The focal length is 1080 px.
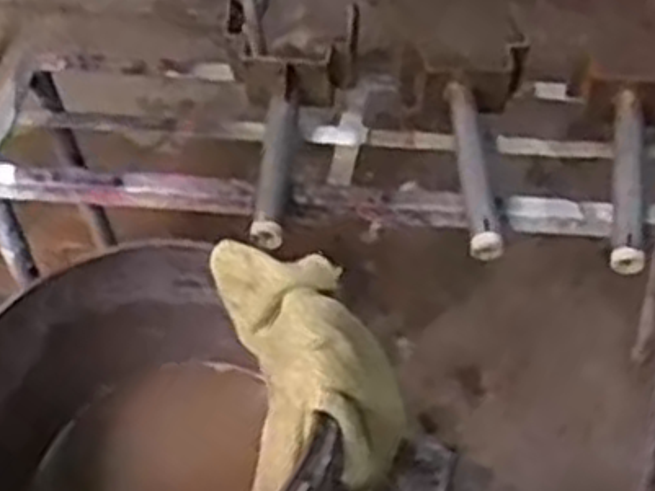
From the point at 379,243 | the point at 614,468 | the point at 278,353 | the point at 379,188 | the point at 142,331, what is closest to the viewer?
the point at 278,353

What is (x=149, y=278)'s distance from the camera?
2.372 ft

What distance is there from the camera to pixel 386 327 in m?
1.793

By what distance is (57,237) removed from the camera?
193.2 centimetres

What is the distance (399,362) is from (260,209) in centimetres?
73.2

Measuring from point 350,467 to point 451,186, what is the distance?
1.793 feet

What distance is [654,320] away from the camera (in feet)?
5.085

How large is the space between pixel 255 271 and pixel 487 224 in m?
0.483

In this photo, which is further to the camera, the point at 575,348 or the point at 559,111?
the point at 575,348

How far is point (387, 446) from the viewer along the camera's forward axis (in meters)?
0.704

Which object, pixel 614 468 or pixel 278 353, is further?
pixel 614 468

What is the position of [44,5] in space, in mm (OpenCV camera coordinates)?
(-565, -484, 2238)

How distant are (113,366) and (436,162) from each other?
495mm

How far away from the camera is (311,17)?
2423 millimetres

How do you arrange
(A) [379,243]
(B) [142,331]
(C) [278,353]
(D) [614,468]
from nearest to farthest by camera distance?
(C) [278,353] → (B) [142,331] → (D) [614,468] → (A) [379,243]

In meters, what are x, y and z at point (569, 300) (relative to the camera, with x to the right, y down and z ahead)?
(0.404, 0.093, 1.777)

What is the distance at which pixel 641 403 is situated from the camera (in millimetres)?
1604

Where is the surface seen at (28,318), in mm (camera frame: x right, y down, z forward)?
(-184, 46, 695)

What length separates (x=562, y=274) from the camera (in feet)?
5.836

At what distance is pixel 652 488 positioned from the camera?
1458 mm

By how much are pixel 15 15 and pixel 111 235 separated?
806 mm

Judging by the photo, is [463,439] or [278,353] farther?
[463,439]

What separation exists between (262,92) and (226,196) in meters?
0.150
